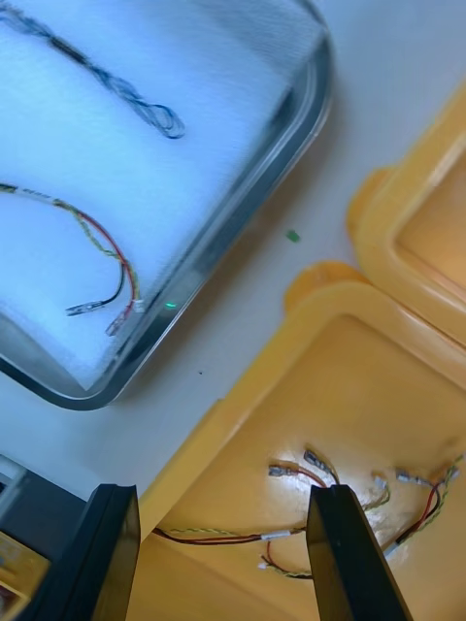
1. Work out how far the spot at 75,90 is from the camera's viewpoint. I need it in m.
0.201 m, roughly.
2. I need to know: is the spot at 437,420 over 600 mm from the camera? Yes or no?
No
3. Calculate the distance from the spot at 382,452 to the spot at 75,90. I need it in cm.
It comes to 29.3 cm.
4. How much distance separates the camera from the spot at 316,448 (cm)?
About 27.0 cm.
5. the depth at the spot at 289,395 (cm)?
Roughly 25.7 cm from the viewpoint.
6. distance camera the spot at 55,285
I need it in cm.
Roughly 24.4 cm.
